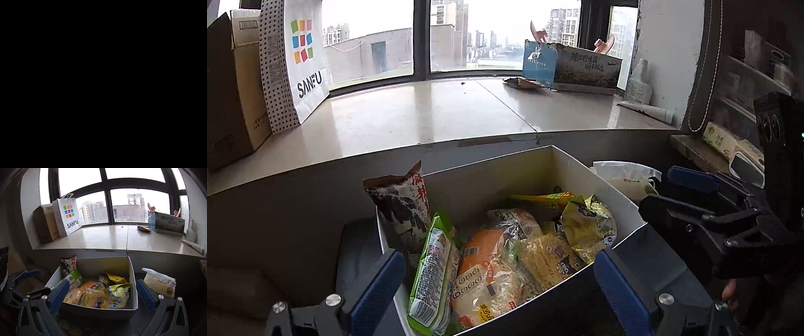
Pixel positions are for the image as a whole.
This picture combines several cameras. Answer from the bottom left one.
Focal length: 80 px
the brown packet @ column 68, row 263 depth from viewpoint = 12.2 inches
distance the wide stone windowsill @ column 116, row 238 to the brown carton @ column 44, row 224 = 26.6 inches
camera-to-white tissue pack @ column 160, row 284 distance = 7.8 inches
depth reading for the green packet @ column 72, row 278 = 11.5 inches
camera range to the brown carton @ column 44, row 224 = 22.3 inches
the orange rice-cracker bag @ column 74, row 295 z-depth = 9.2 inches
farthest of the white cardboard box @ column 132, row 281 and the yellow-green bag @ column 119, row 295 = The white cardboard box
